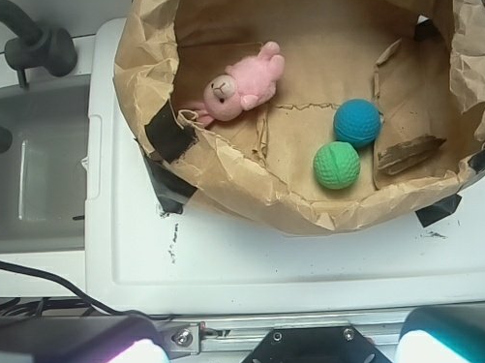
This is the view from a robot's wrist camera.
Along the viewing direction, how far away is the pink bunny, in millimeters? approximately 267 mm
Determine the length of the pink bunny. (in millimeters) approximately 88 mm
